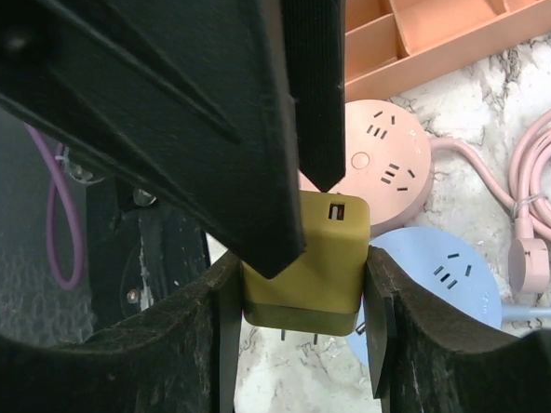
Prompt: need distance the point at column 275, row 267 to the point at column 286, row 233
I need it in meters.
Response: Just about 0.011 m.

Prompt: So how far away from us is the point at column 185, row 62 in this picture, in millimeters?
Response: Estimated at 81 mm.

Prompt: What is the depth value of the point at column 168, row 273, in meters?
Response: About 0.383 m.

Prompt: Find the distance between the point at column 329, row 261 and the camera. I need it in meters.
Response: Close to 0.123 m.

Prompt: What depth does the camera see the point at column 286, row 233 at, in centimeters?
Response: 9.7 cm.

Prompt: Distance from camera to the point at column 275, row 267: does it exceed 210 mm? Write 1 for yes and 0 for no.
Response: 0

